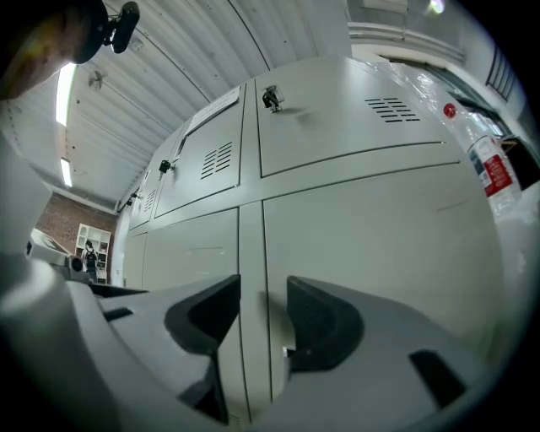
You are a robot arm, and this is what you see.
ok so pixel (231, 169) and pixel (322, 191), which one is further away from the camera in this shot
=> pixel (231, 169)
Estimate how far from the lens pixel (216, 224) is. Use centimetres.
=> approx. 16.0 cm
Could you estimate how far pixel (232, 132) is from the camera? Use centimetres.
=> approx. 21.4 cm
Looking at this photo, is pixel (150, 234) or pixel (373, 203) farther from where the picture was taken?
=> pixel (150, 234)
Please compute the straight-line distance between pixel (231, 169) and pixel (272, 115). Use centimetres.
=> approx. 12.0 cm
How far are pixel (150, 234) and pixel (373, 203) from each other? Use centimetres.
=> approx. 40.3 cm
